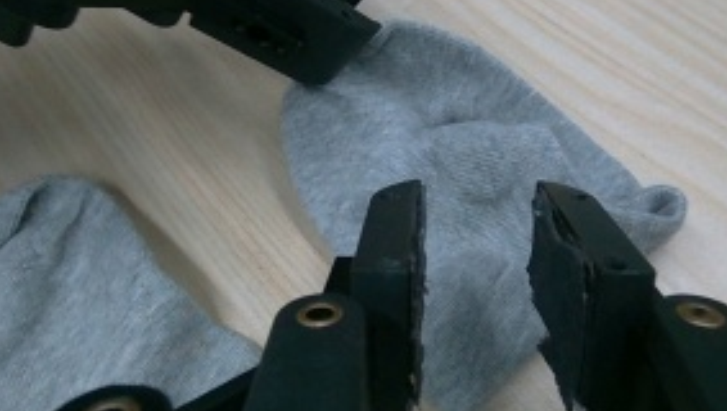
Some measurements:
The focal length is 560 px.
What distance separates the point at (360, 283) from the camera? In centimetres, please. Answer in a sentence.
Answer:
The estimated depth of the point at (360, 283) from the camera is 7.3 centimetres.
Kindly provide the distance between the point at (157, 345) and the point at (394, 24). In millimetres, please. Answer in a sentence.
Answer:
As the crow flies, the point at (157, 345) to the point at (394, 24) is 100 millimetres.
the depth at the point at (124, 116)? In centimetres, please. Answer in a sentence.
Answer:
The point at (124, 116) is at a depth of 18.3 centimetres.
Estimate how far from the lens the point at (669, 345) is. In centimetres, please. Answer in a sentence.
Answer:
The point at (669, 345) sits 5.7 centimetres from the camera.
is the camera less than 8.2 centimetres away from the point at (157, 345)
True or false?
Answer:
False.
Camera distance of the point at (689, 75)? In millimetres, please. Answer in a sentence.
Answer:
Measured from the camera, the point at (689, 75) is 165 millimetres away.
